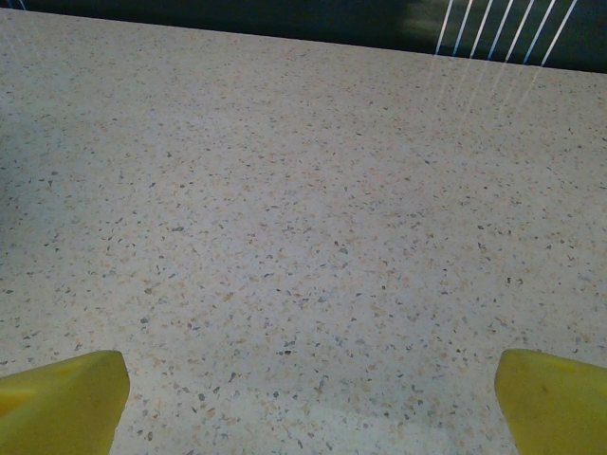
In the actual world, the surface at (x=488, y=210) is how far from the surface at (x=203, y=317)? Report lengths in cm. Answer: The distance is about 19 centimetres.
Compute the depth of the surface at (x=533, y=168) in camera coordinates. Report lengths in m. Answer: 0.27 metres or so.
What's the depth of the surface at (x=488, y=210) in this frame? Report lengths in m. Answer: I'd say 0.24 metres.
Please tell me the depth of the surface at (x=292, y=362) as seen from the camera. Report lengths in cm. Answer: That's 18 centimetres.
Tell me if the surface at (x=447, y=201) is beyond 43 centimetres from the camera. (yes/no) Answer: no
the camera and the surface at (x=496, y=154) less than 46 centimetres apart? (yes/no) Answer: yes
